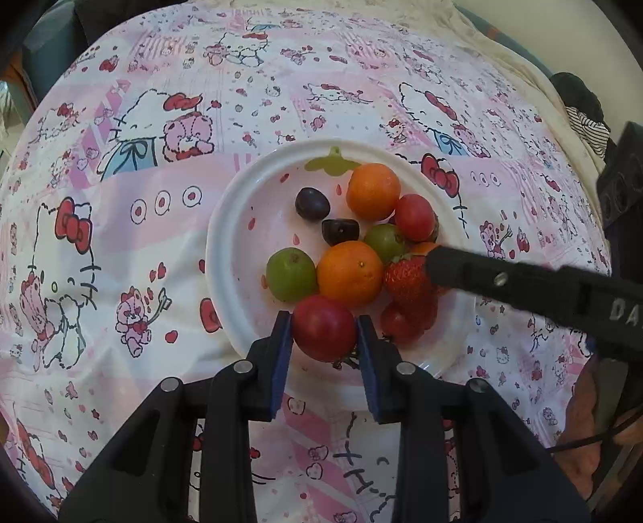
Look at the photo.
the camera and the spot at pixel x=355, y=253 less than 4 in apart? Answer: no
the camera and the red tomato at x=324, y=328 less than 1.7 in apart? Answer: no
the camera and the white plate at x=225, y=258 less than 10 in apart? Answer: yes
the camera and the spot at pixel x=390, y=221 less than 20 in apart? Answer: yes
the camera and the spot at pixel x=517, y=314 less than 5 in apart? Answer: no
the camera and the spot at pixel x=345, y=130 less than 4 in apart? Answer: no
